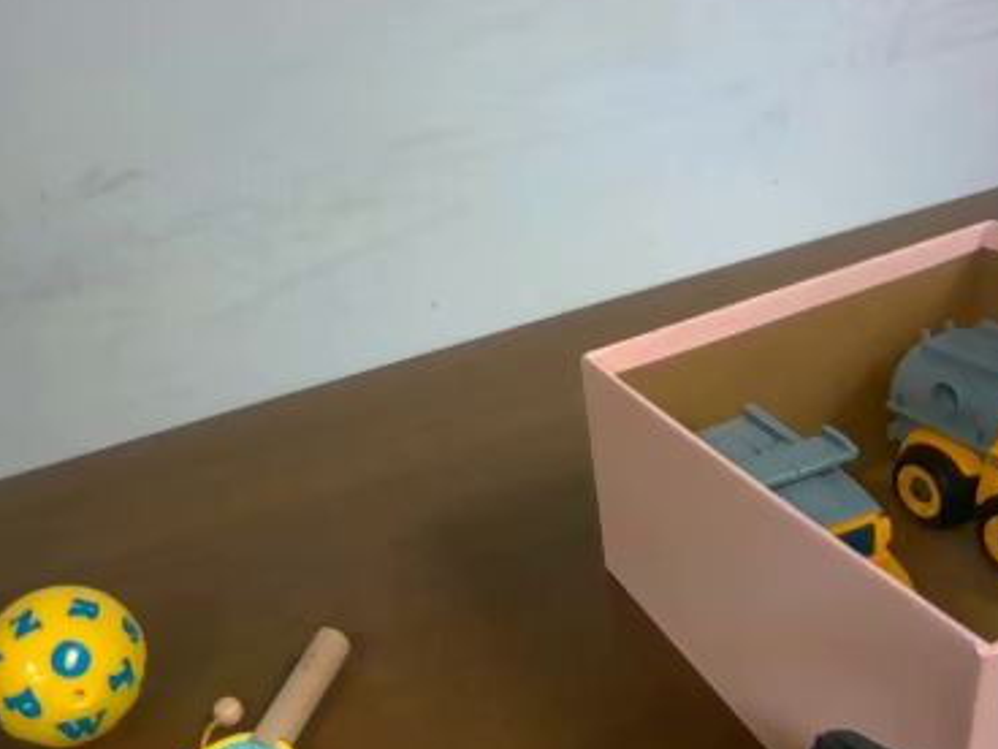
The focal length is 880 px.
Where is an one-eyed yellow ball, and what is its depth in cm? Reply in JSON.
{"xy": [66, 644], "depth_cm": 33.1}
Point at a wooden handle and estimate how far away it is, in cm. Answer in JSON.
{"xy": [299, 696], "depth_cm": 34.2}
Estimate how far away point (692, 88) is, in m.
0.590
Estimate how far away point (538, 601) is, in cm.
38.0
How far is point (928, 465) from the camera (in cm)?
35.2
